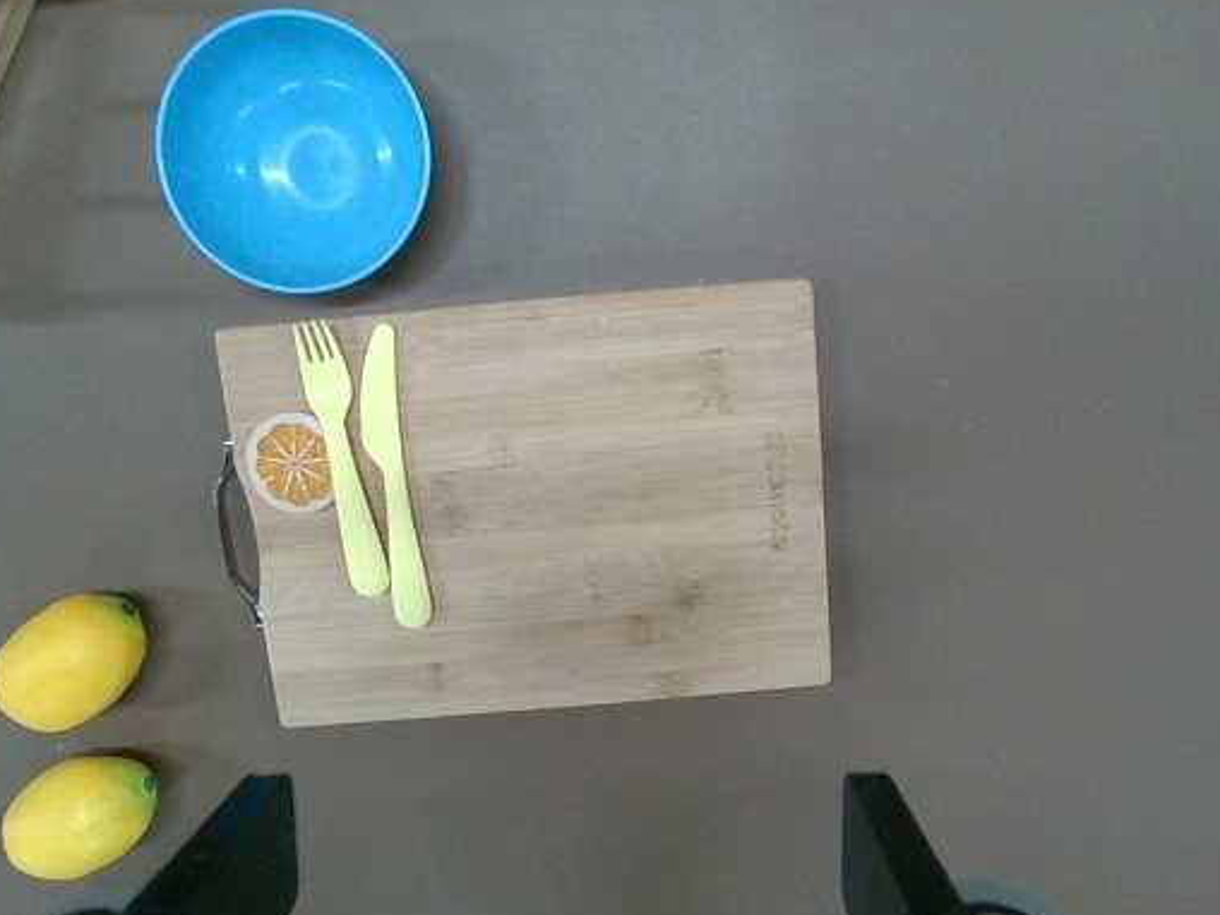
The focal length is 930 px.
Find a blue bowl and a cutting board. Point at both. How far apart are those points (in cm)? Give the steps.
Blue bowl: pixel (294, 152), depth ≈ 49.1 cm
Cutting board: pixel (551, 500), depth ≈ 52.8 cm
Gap across the image ≈ 23.0 cm
Depth gap = 52.8 - 49.1 = 3.7 cm
Distance = √(gap across the image² + depth gap²) = √(23.0² + 3.7²) = 23.3 cm
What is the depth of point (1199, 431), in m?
0.539
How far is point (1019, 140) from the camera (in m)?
0.508
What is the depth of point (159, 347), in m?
0.523
